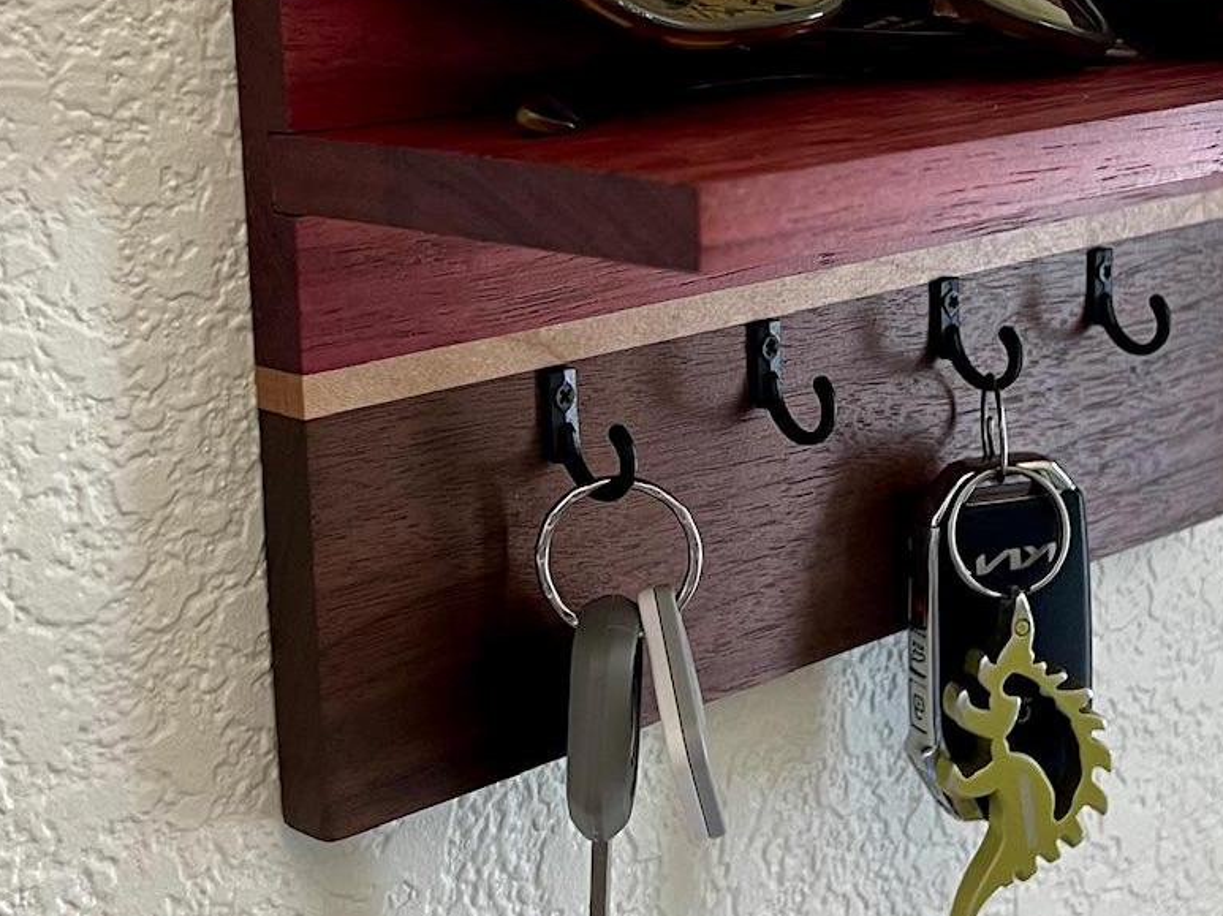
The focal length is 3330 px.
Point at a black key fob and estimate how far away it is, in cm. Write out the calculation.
Pixel: (984, 617)
Endpoints: (976, 817), (1013, 459)
Size in pixels = sqrt((1013 - 976)^2 + (817 - 459)^2) = 360 px
Real size ≈ 7.7 cm
Distance = focal length * real size / size in pixels = 3330 * 7.7 / 360 = 71.2 cm
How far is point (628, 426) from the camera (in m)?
0.654
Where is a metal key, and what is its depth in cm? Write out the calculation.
Pixel: (681, 704)
Endpoints: (654, 587), (712, 837)
Size in pixels = sqrt((712 - 654)^2 + (837 - 587)^2) = 257 px
Real size ≈ 4.9 cm
Distance = focal length * real size / size in pixels = 3330 * 4.9 / 257 = 63.5 cm
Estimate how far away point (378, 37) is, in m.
0.610
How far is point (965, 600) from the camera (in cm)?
70.7
